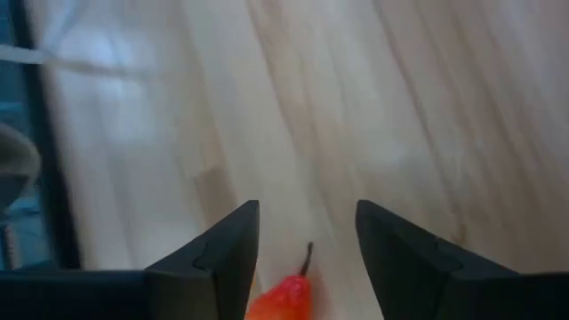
At what distance from the camera does the small red-orange fruit at <284, 299> appear in inches?
4.6

Give me the depth of pixel <194, 145>. (Unit: inches)
6.8

depth from camera for pixel <255, 242>
(Unit: inches)
3.7

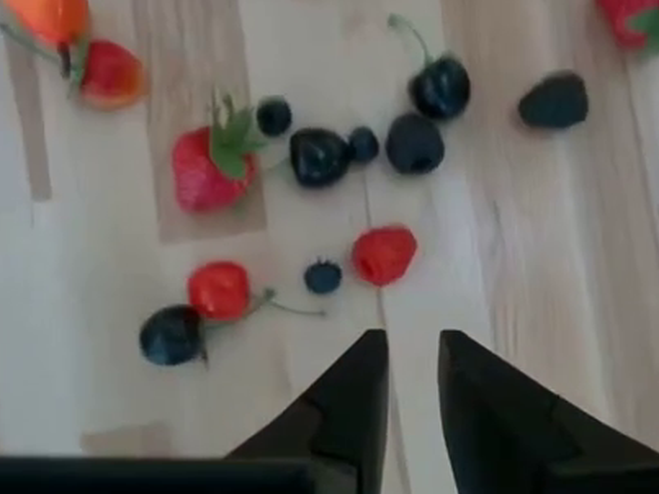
At what distance from the camera does the red berry at <385, 254> appear in inches?
8.0

Give me the depth of the strawberry at <211, 170>. (Unit: inches)
8.0

depth from camera for the small dark berry at <321, 275>
(Unit: inches)
8.4

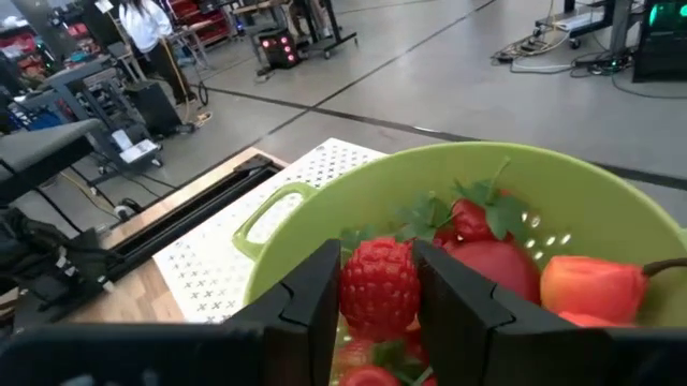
At what distance from the camera does pixel <564, 221> appear in inches?
5.8

Give me the depth of the strawberry at <378, 283>. (Unit: inches)
3.6

depth from camera for pixel <130, 135>
(Unit: inches)
133.9

